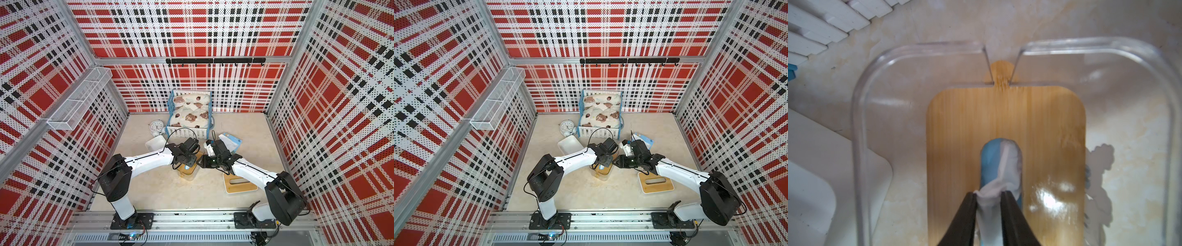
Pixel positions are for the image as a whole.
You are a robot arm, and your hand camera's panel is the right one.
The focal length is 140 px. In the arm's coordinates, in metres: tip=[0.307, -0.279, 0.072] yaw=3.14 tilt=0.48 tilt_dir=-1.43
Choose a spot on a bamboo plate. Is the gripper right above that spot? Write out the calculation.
Bamboo plate: at (958, 127)
Spot straight below the gripper: (987, 199)
Error right in the picture ≈ -0.020 m
Error up in the picture ≈ 0.046 m
Picture right, in the arm's axes = (cos(yaw), sin(yaw)) = (cos(3.14), sin(3.14)) = (-1.000, 0.002)
Picture up, in the arm's axes = (-sin(yaw), cos(yaw)) = (-0.002, -1.000)
Move = error right × picture right + error up × picture up = -0.020 × (-1.000, 0.002) + 0.046 × (-0.002, -1.000) = (0.020, -0.046) m
Goal = tip + move = (0.307, -0.279) + (0.020, -0.046) = (0.327, -0.325) m
Length of the move = √(0.020² + (-0.046)²) = 0.050 m
Lined up (within 0.02 m)? 0.050 ≥ 0.02, so no
